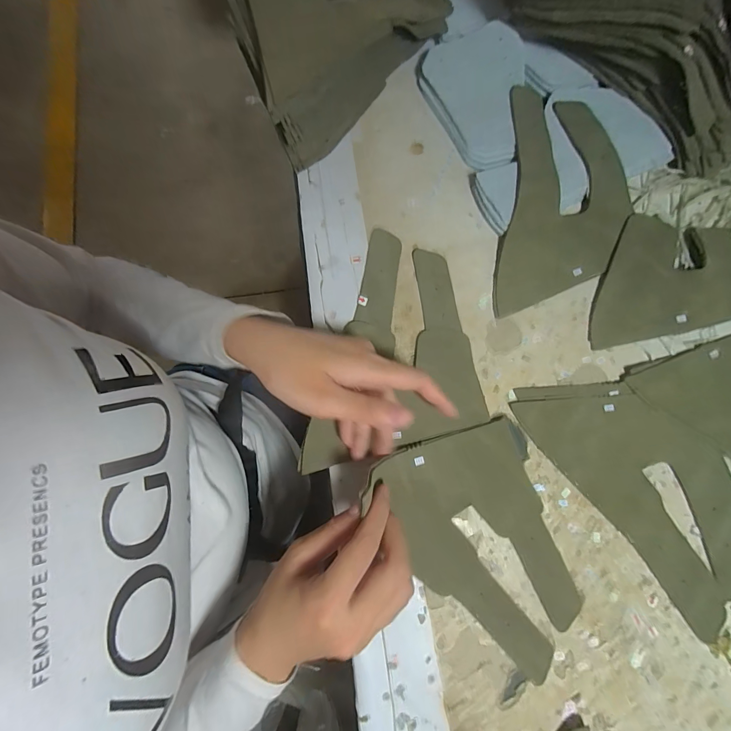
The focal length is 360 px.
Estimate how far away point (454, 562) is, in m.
0.253
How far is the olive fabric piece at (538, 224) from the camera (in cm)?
32.5
